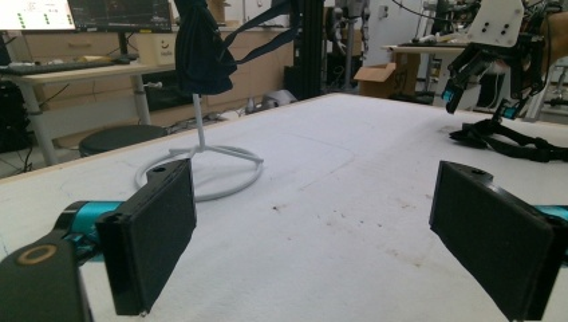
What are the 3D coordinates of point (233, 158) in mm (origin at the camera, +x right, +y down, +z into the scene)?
(-63, -3, 364)

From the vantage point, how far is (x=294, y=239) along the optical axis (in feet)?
0.723

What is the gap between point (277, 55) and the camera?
11.010 feet

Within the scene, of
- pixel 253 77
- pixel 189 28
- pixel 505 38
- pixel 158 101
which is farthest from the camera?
pixel 253 77

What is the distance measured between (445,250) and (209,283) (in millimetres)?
165

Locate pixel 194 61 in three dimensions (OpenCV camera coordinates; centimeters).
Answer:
(-5.4, -6.0, 17.5)

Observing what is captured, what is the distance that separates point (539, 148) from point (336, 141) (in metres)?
0.259

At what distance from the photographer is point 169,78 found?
8.627ft

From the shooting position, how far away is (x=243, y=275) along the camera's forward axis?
0.187 meters

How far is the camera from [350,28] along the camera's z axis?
11.116ft

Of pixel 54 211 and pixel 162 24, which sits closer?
pixel 54 211

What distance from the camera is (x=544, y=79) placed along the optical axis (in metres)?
0.357

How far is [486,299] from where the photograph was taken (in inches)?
6.64

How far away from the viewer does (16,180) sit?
0.312 metres

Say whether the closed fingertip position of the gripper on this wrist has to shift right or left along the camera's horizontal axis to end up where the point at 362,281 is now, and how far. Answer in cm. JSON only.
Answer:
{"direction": "right", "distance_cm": 4.0}

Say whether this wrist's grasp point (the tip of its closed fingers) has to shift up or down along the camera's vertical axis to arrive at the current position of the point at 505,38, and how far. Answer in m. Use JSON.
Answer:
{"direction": "up", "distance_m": 0.156}

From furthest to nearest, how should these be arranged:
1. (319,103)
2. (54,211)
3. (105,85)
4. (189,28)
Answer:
(105,85), (319,103), (54,211), (189,28)

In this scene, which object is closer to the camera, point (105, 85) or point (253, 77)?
point (105, 85)

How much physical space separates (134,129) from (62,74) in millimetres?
350

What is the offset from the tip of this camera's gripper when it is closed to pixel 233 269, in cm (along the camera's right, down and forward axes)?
(-4.3, 6.4, 8.0)

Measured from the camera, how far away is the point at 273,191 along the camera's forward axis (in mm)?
288

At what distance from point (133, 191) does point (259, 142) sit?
17.8 centimetres

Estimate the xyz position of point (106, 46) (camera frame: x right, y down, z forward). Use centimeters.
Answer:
(-135.2, -87.2, 219.3)

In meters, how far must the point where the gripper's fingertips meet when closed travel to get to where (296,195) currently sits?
0.168

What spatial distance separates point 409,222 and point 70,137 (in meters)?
2.522

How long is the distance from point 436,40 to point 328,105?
2020mm
